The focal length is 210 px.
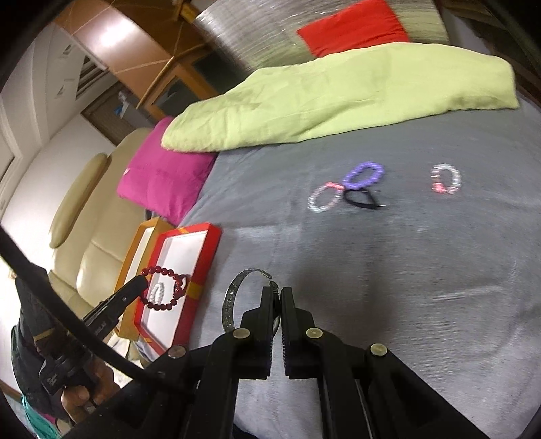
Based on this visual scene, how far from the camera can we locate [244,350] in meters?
0.07

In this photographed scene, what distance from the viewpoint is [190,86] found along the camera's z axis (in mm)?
696

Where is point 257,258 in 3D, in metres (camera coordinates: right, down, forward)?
(-0.024, 0.030, 0.304)

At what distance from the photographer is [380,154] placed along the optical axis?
0.871 feet

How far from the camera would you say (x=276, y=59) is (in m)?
0.69

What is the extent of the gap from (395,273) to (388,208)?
8.1 centimetres

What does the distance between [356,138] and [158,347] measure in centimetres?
53.9

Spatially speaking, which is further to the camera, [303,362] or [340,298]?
[340,298]

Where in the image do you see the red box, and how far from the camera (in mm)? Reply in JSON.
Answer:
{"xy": [206, 236], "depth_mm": 353}

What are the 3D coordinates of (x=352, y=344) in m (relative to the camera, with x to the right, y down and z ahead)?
(0.076, 0.102, 0.170)

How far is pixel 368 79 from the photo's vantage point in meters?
0.28

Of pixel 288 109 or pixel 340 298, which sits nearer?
pixel 340 298

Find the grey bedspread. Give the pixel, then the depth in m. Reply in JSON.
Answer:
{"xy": [389, 270], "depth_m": 0.186}

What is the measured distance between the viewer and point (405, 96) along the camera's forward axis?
0.24 meters

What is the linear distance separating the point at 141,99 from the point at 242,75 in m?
0.56

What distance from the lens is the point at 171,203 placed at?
53.0 centimetres

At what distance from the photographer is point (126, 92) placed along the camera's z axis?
8.146ft

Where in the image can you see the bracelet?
[164,288]

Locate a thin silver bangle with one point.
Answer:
[231,297]

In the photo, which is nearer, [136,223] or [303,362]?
[303,362]

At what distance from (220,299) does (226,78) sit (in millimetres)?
1024
